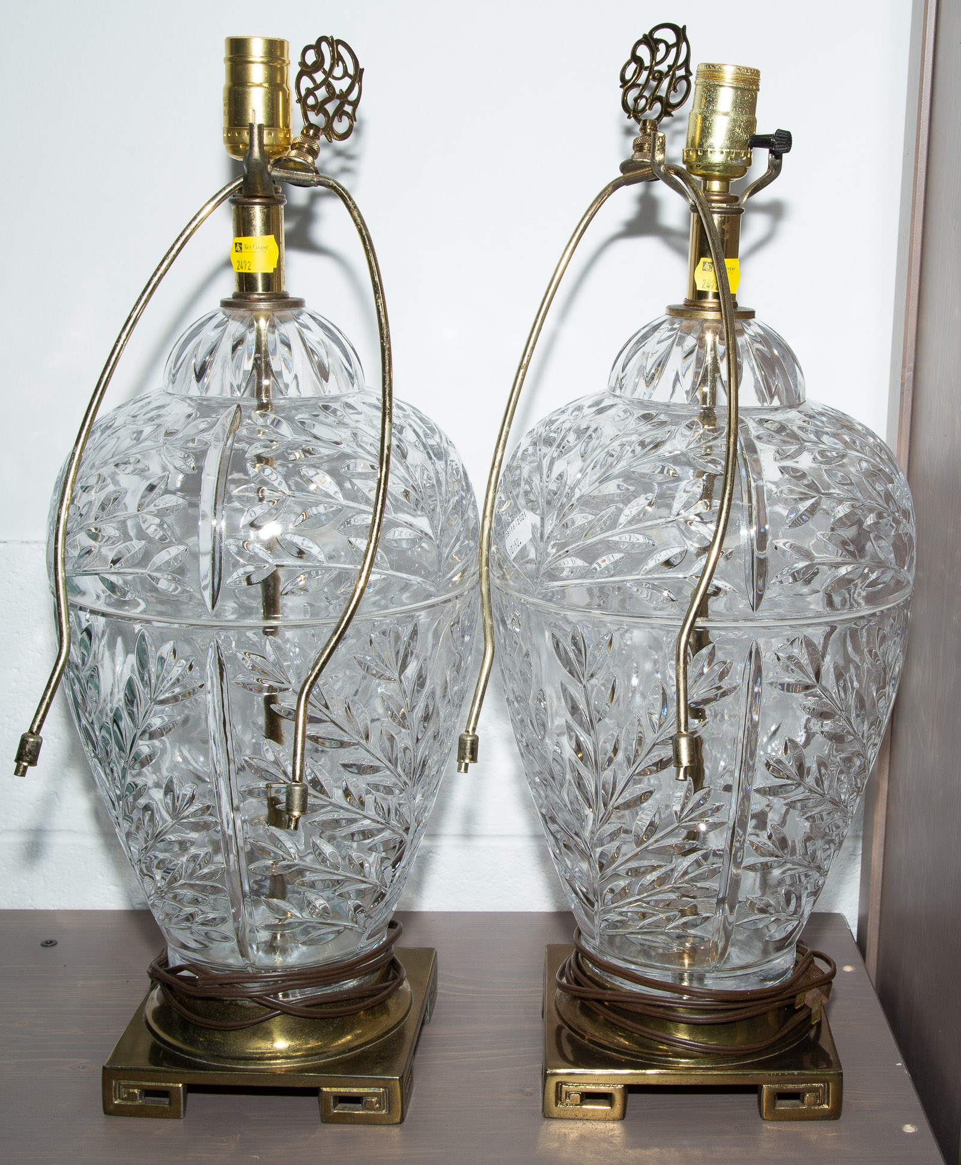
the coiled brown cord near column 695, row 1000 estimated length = 14.4 cm
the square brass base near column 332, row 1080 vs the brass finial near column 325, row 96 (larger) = the square brass base
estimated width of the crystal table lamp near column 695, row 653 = 21.1 cm
